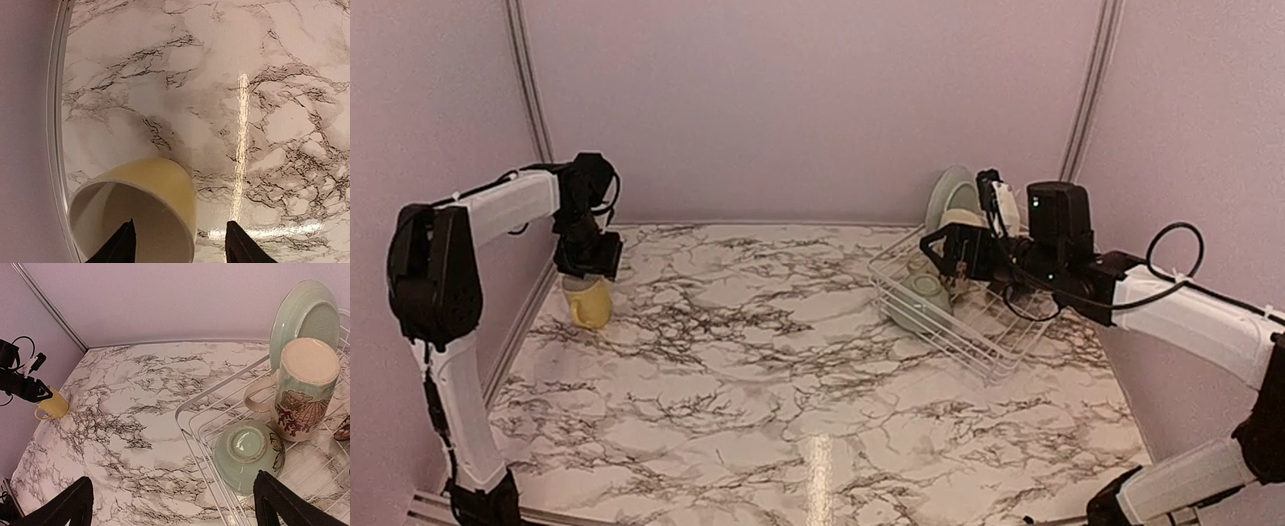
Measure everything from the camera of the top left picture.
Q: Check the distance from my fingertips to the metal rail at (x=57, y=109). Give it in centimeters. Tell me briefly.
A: My estimate: 21.6 cm.
